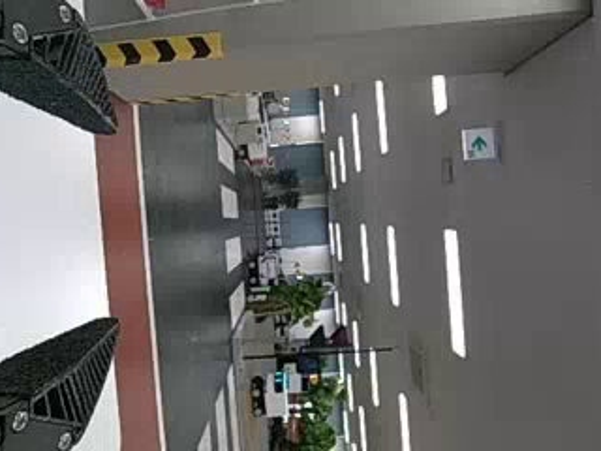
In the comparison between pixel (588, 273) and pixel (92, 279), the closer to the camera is pixel (92, 279).
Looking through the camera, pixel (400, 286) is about 6.23 meters away.
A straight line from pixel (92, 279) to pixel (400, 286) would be 5.98 meters long.
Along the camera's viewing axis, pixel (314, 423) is 9.89 meters out.
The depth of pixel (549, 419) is 2.79 meters.
